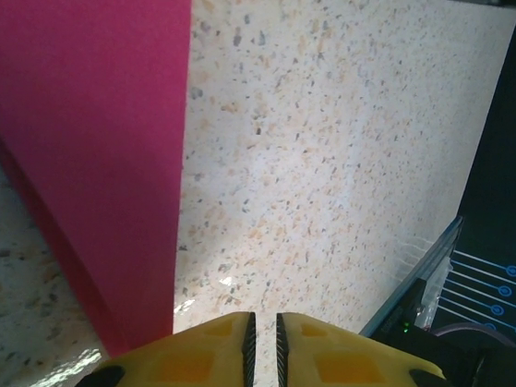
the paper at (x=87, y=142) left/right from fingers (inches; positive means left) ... +1.3
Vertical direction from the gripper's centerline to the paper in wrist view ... up
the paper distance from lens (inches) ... 2.6
